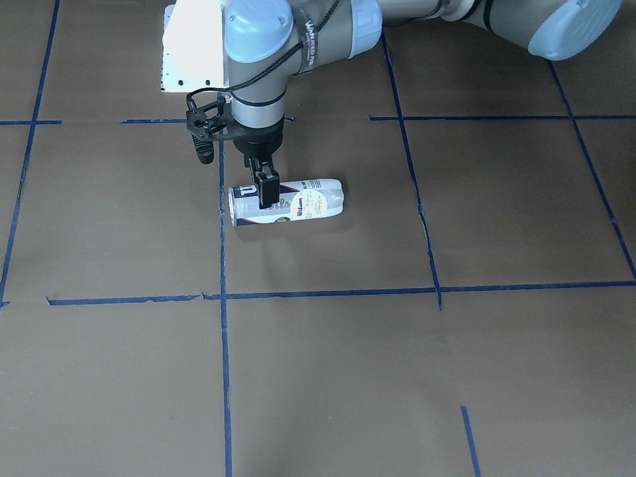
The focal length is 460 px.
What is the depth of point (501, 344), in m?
0.816
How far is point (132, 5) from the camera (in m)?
1.121
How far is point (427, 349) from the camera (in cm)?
81.1
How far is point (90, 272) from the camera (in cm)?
84.3
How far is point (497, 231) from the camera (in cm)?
91.8
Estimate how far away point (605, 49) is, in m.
1.140
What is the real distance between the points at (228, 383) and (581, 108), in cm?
101.6
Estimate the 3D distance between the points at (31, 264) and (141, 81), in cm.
46.6
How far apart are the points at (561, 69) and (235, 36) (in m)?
0.995
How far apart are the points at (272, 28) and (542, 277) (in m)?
0.724
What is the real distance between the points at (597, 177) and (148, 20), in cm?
107.4
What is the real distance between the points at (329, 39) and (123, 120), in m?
0.576
